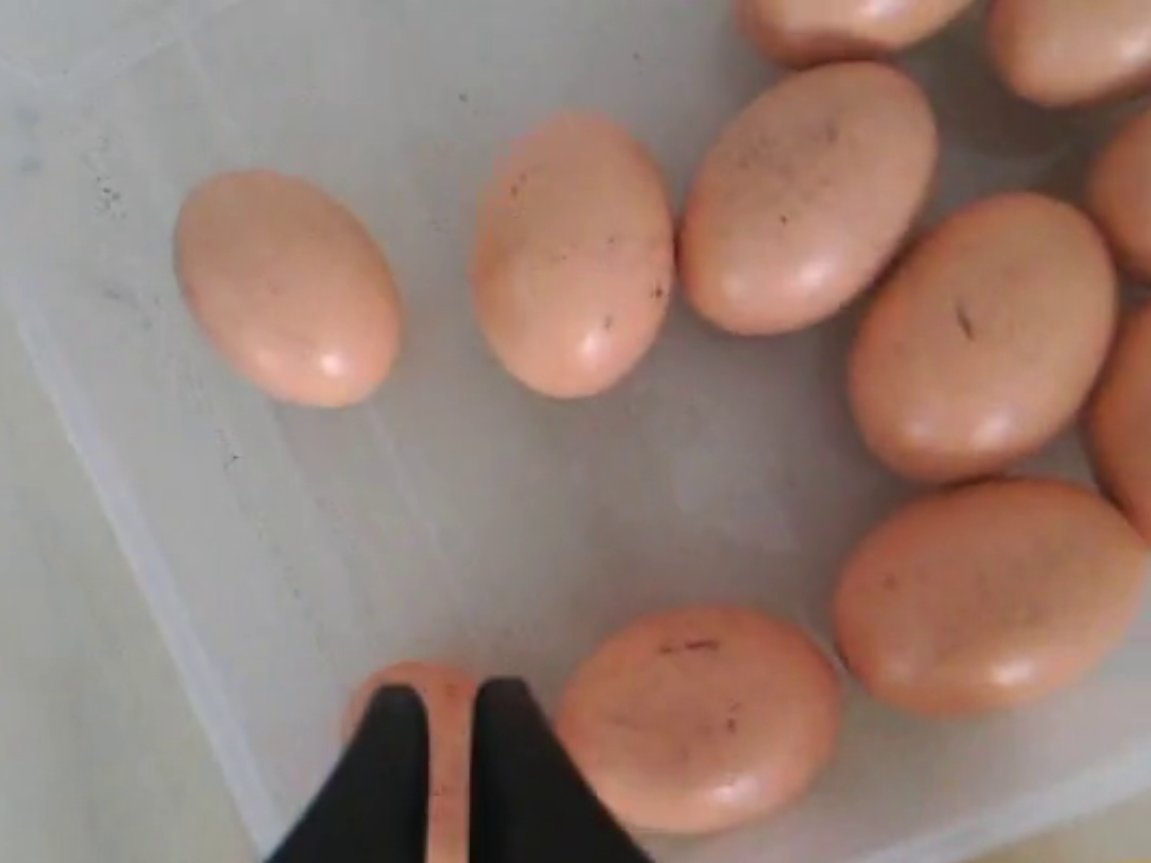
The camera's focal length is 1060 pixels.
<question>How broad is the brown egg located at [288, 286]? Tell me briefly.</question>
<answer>4 cm</answer>
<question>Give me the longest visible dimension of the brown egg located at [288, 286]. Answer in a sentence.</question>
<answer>It's 6 cm long.</answer>
